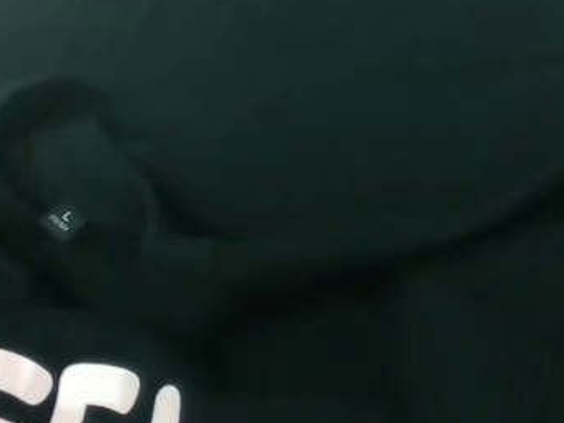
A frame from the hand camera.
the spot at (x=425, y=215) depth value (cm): 32.3
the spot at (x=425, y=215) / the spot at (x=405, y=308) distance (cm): 3.4
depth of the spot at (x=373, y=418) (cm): 29.1
